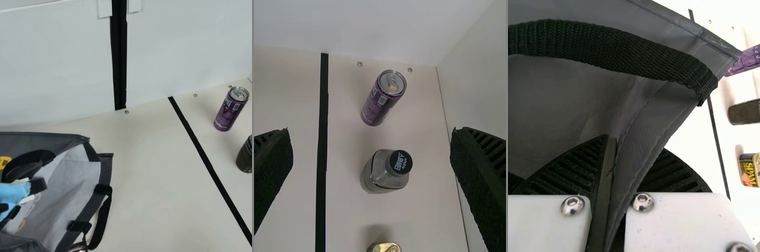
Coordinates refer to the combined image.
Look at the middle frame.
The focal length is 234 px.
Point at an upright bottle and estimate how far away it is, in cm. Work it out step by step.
Pixel: (386, 172)
Edges: (386, 149), (386, 192)
Size in pixels = 192 - 149 = 43 px
Physical size ~ 7.4 cm
Depth = focal length * physical size / size in pixels = 234 * 7.4 / 43 = 40.3 cm
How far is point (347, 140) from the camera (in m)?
0.51
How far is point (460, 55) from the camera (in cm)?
57.6
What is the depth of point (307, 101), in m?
0.52
